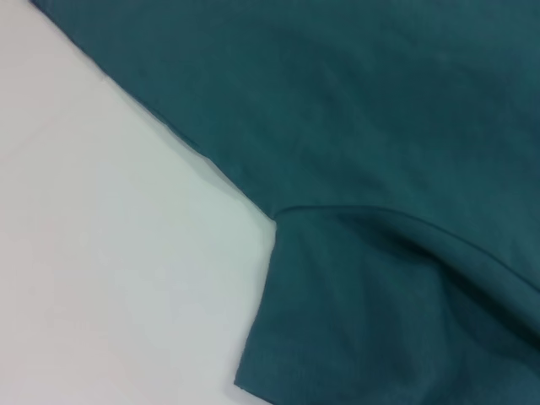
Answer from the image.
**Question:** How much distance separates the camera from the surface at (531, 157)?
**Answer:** 23.1 cm

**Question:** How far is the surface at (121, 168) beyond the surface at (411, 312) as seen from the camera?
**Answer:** 6.4 cm

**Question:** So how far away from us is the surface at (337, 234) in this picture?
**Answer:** 23.9 cm

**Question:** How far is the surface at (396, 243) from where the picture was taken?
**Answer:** 23.1 cm

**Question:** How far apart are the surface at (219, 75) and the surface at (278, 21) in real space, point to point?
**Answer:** 4.9 cm

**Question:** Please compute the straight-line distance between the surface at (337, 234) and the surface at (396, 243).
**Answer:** 2.7 cm

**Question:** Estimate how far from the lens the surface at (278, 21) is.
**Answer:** 30.1 cm

